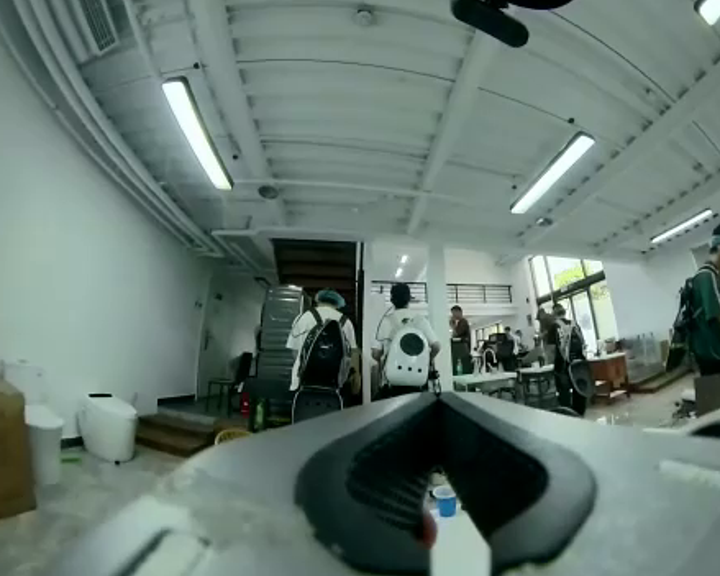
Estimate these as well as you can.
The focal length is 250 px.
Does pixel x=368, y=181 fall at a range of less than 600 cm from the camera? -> yes
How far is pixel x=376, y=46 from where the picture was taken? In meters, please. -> 1.162 m
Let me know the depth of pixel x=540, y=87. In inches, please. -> 43.7 in
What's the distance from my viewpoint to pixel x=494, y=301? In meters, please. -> 4.925 m
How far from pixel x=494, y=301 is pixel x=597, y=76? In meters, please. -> 4.701 m
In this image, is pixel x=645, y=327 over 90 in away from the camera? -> yes
